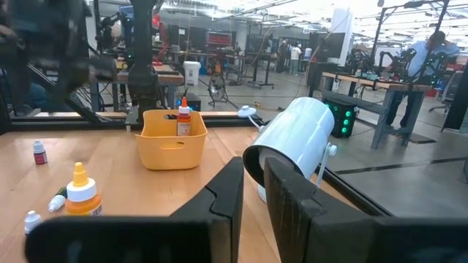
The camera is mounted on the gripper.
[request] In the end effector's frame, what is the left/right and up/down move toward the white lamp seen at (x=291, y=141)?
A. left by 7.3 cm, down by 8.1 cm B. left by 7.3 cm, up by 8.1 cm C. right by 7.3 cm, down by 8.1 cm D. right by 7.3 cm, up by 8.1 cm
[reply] C. right by 7.3 cm, down by 8.1 cm
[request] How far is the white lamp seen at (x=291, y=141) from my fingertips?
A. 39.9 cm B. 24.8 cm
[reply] B. 24.8 cm
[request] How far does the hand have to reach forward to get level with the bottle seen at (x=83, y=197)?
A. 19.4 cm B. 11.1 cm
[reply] B. 11.1 cm
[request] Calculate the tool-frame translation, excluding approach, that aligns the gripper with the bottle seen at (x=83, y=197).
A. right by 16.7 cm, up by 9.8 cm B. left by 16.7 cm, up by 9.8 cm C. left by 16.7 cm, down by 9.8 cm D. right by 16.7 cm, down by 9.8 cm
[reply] C. left by 16.7 cm, down by 9.8 cm
